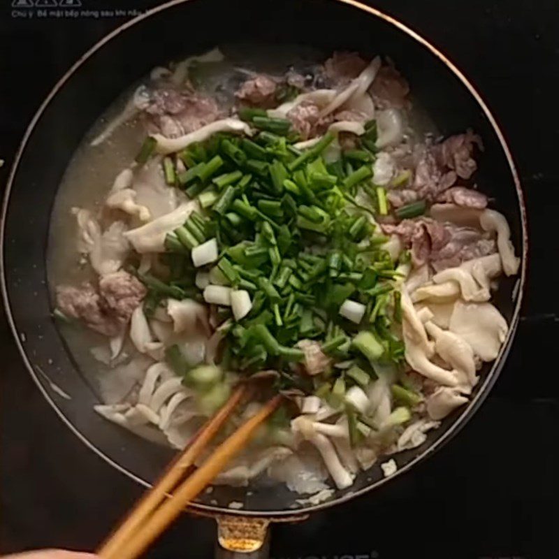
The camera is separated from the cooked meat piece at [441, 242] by 0.76 m.
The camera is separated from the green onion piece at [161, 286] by 0.76 m.
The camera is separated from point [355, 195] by 0.76 m.
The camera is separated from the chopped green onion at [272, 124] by 0.76 m.
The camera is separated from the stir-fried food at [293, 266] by 0.75 m.
